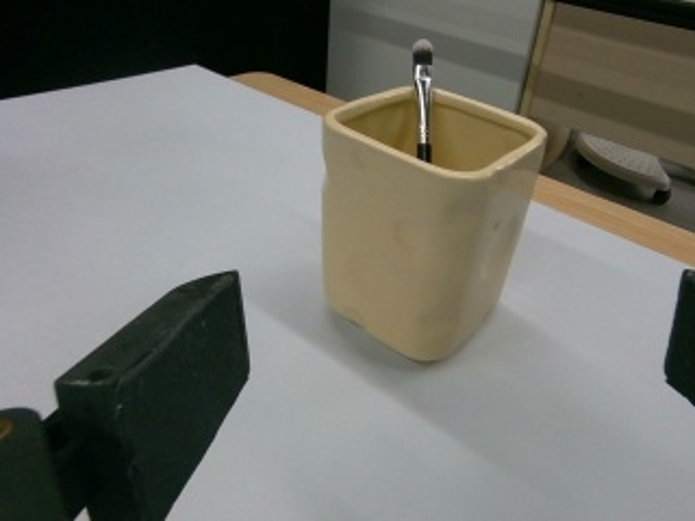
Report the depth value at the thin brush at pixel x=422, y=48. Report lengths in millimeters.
Roughly 236 mm from the viewpoint.
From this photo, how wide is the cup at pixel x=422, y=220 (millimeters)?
Roughly 93 mm.
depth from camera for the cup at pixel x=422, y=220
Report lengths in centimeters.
Depth: 18 cm.
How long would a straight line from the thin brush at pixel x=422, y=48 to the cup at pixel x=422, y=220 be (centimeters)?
Roughly 11 cm.
